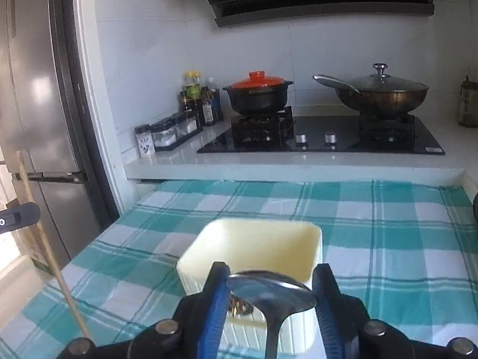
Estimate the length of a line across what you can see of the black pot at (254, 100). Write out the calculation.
Real size ≈ 20.0 cm
Opposite edges: (230, 102), (287, 96)
Size in the image = √((287 - 230)² + (102 - 96)²) = 57 px
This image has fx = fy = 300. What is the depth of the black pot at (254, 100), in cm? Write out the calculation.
Distance = focal length × real size / size in the image = 300 × 20.0 / 57 = 105.3 cm
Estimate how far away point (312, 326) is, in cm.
33.7
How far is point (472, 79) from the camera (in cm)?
92.3
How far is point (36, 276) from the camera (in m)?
1.699
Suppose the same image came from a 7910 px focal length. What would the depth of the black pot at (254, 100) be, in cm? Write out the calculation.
Distance = focal length × real size / size in the image = 7910 × 20.0 / 57 = 2775.4 cm
